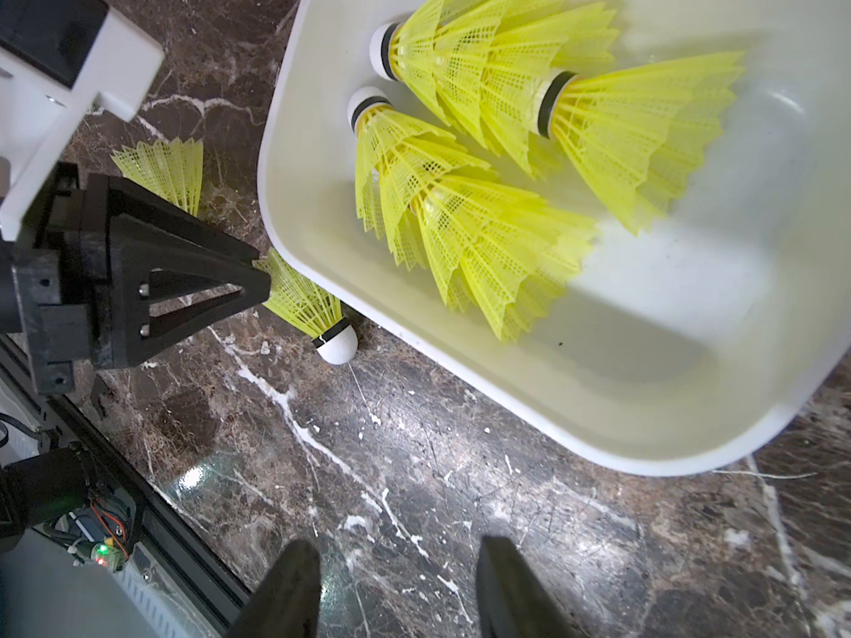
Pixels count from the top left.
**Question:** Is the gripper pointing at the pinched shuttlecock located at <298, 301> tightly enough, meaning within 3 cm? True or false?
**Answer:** False.

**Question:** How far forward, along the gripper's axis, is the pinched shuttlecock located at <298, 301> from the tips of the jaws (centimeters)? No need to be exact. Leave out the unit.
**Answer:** 17

